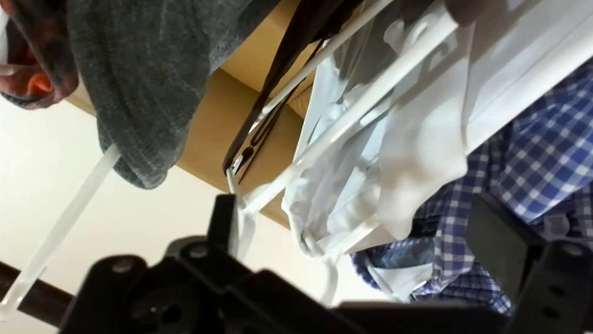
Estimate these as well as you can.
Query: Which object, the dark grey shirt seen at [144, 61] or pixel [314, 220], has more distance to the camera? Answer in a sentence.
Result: Between the dark grey shirt seen at [144, 61] and pixel [314, 220], the more distant from the lens is pixel [314, 220].
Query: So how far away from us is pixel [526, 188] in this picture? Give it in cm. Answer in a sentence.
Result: In this image, the depth of pixel [526, 188] is roughly 24.7 cm.
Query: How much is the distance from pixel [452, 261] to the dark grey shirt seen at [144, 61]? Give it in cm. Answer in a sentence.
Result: From pixel [452, 261] to the dark grey shirt seen at [144, 61] it is 19.9 cm.
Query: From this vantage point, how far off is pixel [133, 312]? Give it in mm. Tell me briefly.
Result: The distance between the lens and pixel [133, 312] is 98 mm.
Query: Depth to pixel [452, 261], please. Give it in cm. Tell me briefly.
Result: Along the camera's viewing axis, pixel [452, 261] is 25.1 cm out.
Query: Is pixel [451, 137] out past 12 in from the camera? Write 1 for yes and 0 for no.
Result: 0
